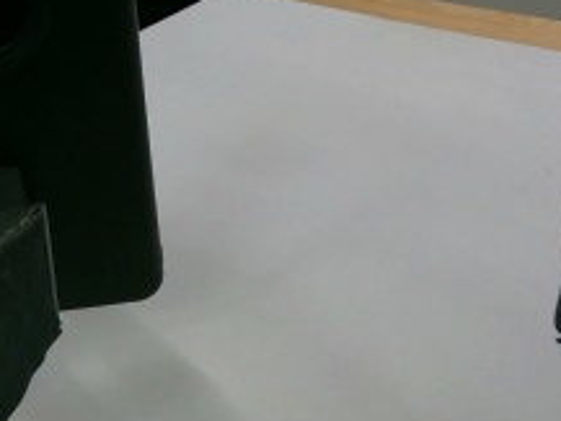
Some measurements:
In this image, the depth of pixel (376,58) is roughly 44.4 cm.
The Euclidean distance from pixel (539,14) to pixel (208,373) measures 148.8 cm.
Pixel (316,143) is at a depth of 36.4 cm.
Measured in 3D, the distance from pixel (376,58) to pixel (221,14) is 19.7 cm.
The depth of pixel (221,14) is 56.2 cm.
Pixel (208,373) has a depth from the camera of 24.2 cm.
